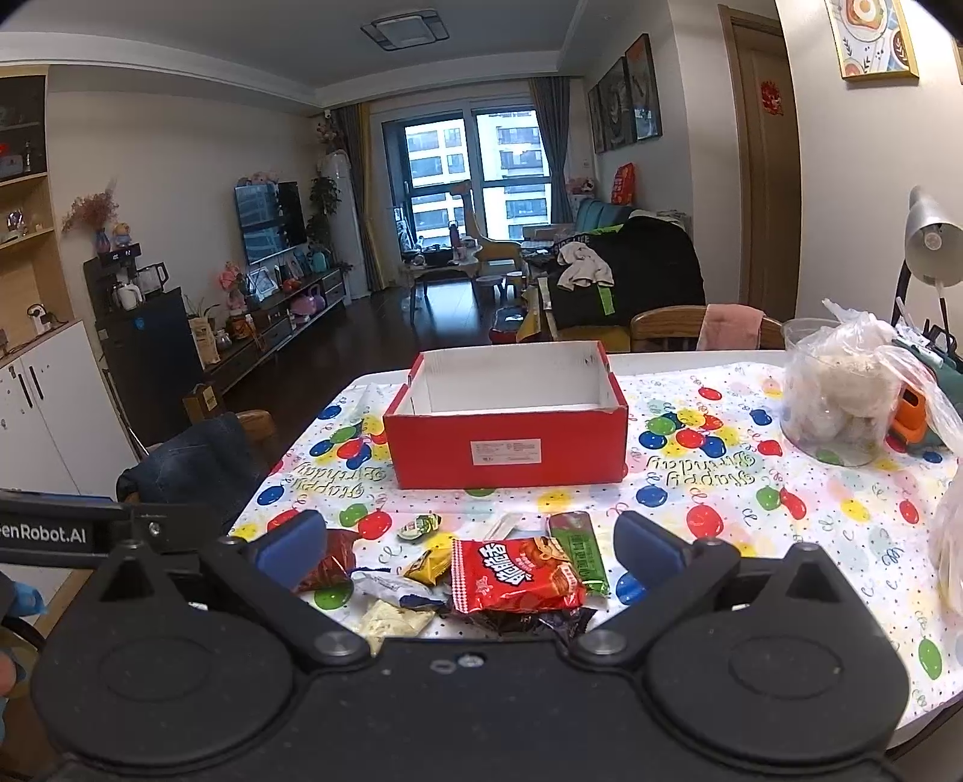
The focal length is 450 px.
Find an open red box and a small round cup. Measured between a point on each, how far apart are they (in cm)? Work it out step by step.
Open red box: at (506, 449), depth ≈ 51.9 cm
Small round cup: at (419, 527), depth ≈ 48.3 cm
Difference across the image ≈ 12.9 cm
Depth difference = 51.9 − 48.3 = 3.6 cm
Straight-line distance = √(difference across the image² + depth difference²) = √(12.9² + 3.6²) = 13.4 cm
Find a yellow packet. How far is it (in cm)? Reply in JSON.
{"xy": [428, 563], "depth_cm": 41.5}
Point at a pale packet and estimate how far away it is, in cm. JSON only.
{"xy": [392, 620], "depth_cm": 34.1}
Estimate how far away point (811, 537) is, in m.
0.377
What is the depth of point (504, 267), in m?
4.756
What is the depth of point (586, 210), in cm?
404.0
